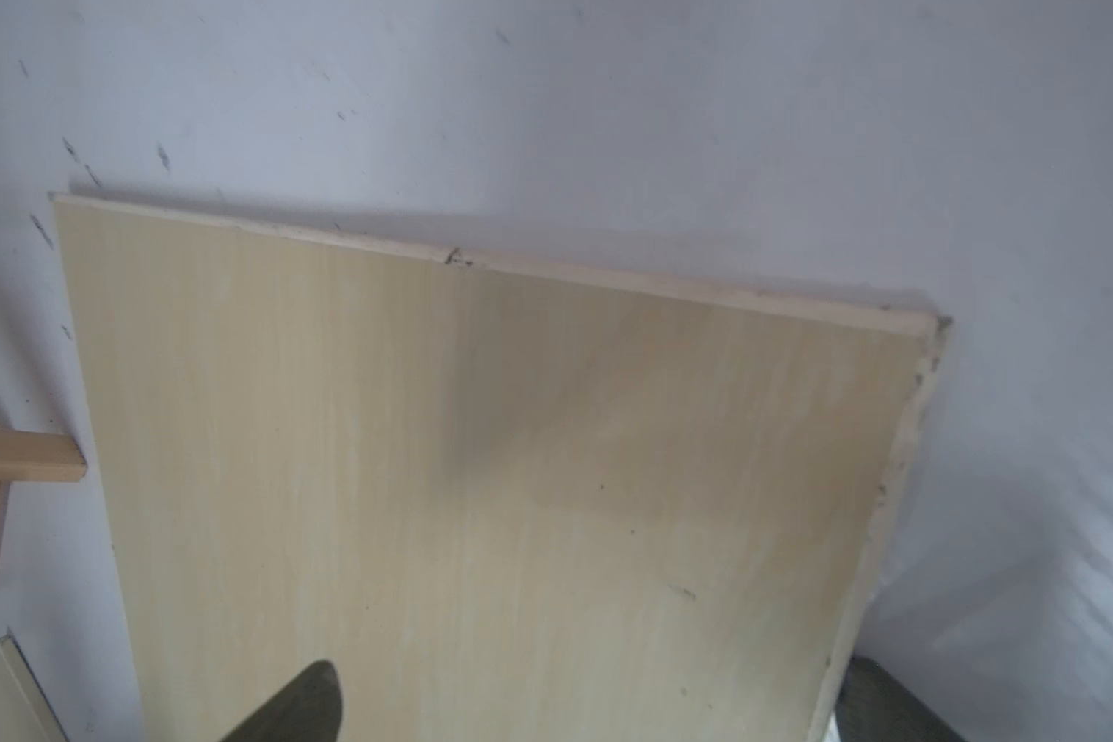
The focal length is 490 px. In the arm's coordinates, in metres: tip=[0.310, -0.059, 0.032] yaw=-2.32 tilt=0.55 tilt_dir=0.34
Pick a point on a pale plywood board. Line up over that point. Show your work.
Pale plywood board: at (470, 481)
Spot straight below the gripper: (599, 627)
Error right in the image ≈ -0.034 m
Error up in the image ≈ 0.026 m
Image right, in the arm's axes = (cos(yaw), sin(yaw)) = (cos(-2.32), sin(-2.32)) = (-0.681, -0.732)
Image up, in the arm's axes = (-sin(yaw), cos(yaw)) = (0.732, -0.681)
Move = error right × image right + error up × image up = -0.034 × (-0.681, -0.732) + 0.026 × (0.732, -0.681) = (0.042, 0.007) m
Target = tip + move = (0.310, -0.059) + (0.042, 0.007) = (0.352, -0.052) m
Distance to move = √(0.042² + 0.007²) = 0.043 m
Lined up already (within 0.02 m)? 0.043 ≥ 0.02, so no
